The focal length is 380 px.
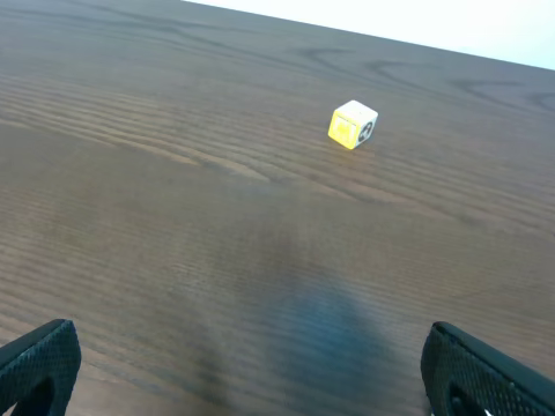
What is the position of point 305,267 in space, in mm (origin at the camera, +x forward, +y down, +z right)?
(266, 42, 19)

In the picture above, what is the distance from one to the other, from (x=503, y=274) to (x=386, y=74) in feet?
0.947

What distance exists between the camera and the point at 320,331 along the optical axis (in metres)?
0.235

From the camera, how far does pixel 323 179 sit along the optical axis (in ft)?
1.081

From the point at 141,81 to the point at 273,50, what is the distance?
179 millimetres

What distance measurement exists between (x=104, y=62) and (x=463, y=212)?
397 mm

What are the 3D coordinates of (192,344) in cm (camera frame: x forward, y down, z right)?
(21.6, 8.0, -5.0)

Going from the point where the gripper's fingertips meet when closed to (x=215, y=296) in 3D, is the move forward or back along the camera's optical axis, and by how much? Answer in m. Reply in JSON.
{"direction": "forward", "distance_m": 0.144}

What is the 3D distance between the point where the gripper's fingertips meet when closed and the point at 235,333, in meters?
0.138

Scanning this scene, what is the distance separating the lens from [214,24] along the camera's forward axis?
0.512 m

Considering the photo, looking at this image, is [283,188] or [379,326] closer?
[379,326]

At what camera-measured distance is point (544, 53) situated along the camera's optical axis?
56.7 centimetres

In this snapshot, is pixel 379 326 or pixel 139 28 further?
pixel 139 28

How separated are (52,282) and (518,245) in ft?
1.132

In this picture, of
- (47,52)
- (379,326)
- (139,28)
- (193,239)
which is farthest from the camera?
(139,28)

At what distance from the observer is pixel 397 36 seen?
0.571 metres

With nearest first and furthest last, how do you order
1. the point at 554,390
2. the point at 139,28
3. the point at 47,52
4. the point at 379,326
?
the point at 554,390 → the point at 379,326 → the point at 47,52 → the point at 139,28

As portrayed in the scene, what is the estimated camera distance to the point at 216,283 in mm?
246

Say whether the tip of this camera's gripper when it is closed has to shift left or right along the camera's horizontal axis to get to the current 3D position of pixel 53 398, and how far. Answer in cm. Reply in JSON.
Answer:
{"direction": "left", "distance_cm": 4.3}

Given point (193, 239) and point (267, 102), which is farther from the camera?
point (267, 102)

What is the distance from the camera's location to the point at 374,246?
0.288m

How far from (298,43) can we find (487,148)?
26.7 cm

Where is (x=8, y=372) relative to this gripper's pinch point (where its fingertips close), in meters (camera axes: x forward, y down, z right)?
(-0.029, -0.003, -0.042)

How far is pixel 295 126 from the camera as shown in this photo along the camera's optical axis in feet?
1.235

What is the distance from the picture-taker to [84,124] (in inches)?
13.09

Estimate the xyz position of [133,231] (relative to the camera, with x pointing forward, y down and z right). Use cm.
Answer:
(26.2, 1.7, -10.3)

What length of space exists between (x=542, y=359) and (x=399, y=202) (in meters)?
0.142
